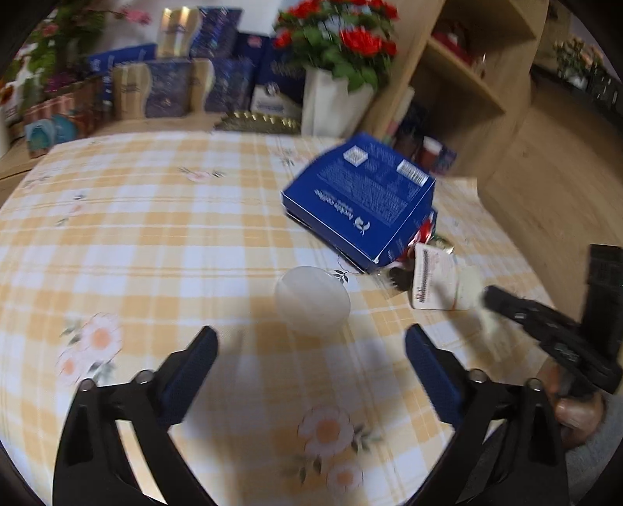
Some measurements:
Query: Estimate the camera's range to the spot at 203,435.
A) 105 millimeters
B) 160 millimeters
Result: A) 105 millimeters
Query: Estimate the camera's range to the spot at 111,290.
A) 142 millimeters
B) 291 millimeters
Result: A) 142 millimeters
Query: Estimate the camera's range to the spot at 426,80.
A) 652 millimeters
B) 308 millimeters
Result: A) 652 millimeters
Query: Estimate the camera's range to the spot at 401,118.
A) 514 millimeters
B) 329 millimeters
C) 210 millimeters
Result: A) 514 millimeters
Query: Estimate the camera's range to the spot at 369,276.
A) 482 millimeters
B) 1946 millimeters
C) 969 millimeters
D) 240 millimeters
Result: D) 240 millimeters
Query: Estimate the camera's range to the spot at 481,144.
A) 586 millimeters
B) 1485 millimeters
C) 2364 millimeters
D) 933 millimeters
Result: A) 586 millimeters
